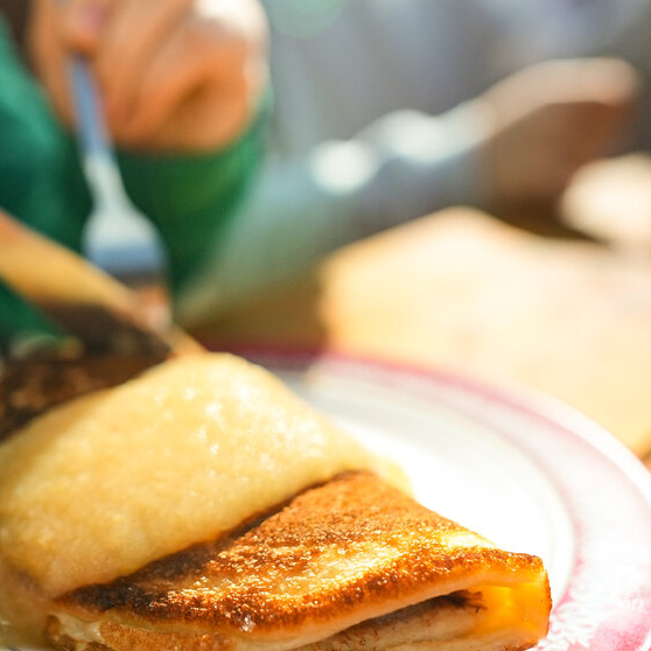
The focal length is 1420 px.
[request] Give me the direct distance from the metal fork at (117, 209) to the folded pancake at (201, 540).
[reply] I'd say 0.208 m.
